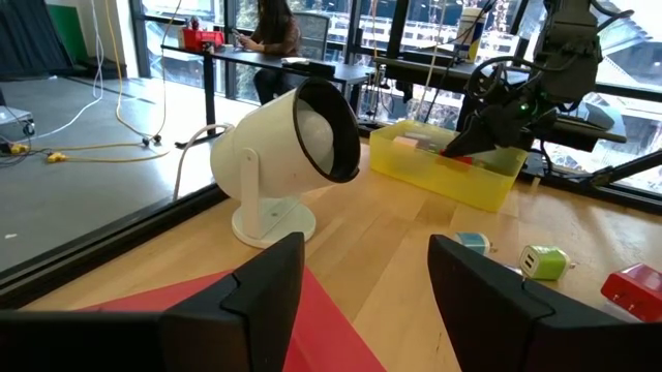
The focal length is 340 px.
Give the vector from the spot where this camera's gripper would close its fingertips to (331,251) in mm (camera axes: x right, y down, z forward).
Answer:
(-13, 55, 289)

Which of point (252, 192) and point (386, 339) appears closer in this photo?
point (386, 339)

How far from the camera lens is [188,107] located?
3.898 meters

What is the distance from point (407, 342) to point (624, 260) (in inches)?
14.95

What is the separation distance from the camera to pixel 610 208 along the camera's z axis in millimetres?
625

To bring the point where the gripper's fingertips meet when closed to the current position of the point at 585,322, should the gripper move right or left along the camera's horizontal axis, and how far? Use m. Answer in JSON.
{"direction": "right", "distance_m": 0.032}

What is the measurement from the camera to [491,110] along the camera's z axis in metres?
0.491

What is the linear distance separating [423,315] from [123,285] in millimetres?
288

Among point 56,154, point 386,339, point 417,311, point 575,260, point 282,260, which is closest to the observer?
point 282,260

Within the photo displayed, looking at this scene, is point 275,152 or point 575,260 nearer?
point 275,152

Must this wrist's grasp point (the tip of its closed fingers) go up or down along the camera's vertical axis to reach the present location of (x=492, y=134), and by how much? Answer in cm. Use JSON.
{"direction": "up", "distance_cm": 10.2}

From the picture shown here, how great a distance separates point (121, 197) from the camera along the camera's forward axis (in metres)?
2.101

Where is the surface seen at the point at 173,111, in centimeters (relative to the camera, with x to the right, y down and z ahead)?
(-180.1, -87.9, 373.1)

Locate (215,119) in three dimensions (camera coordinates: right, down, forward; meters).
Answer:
(-1.132, -0.671, 3.194)

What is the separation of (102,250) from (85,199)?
2.142 metres

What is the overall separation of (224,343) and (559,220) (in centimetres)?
63.0

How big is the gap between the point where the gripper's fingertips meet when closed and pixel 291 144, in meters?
0.212

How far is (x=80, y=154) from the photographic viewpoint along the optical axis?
258.1 centimetres

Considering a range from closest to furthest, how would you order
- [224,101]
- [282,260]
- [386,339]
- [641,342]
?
1. [641,342]
2. [282,260]
3. [386,339]
4. [224,101]

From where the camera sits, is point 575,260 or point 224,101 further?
point 224,101

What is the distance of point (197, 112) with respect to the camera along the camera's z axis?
147.50 inches

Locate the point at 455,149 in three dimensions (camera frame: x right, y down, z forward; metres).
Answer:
(0.198, -0.065, 0.544)

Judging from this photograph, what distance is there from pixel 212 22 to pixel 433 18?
2365 millimetres

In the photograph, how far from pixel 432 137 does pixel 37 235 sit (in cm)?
203.1

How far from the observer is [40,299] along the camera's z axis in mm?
291

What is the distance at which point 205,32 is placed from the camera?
2432 millimetres

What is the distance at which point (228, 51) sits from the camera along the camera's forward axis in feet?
7.796
